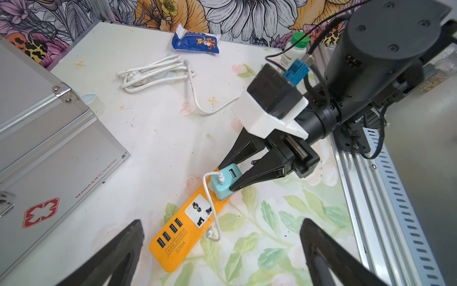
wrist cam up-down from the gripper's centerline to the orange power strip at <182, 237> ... 13cm down.
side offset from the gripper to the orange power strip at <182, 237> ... 6cm to the left.
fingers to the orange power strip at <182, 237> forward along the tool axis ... 8cm.
